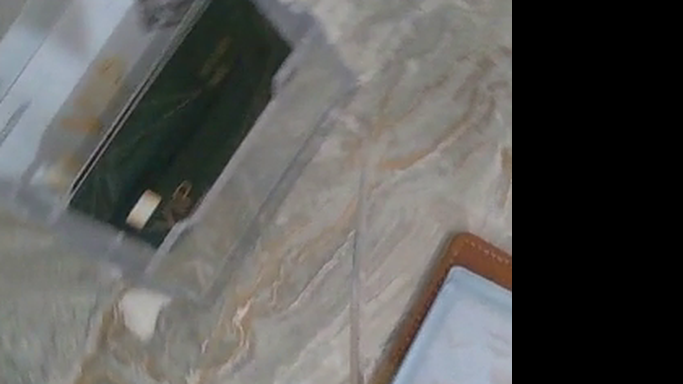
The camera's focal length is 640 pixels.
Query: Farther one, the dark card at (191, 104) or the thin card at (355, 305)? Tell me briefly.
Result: The thin card.
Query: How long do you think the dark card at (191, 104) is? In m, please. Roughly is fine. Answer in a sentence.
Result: I make the dark card at (191, 104) about 0.09 metres.
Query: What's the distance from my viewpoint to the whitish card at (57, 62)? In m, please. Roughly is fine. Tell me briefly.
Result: 0.19 metres or so.
